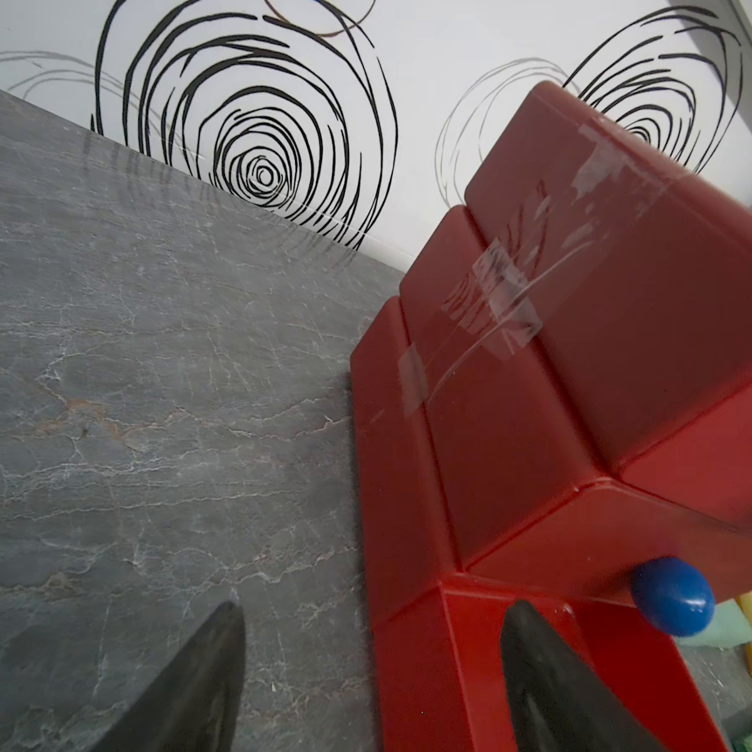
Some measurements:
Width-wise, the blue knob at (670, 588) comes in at 3.0 cm.
